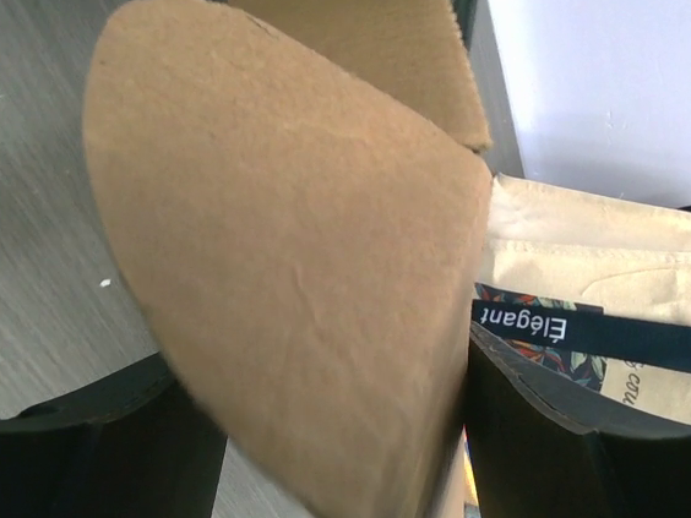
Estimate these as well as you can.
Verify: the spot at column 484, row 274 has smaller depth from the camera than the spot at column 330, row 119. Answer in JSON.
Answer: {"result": false}
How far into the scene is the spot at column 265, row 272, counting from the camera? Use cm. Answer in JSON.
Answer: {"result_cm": 8.1}
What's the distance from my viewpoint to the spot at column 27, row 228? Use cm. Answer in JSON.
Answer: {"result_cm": 23.9}
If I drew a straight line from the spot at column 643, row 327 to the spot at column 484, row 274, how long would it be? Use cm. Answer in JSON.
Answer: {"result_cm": 15.0}
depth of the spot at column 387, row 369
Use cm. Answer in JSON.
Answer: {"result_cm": 8.3}
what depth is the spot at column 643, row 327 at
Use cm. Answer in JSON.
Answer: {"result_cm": 38.4}
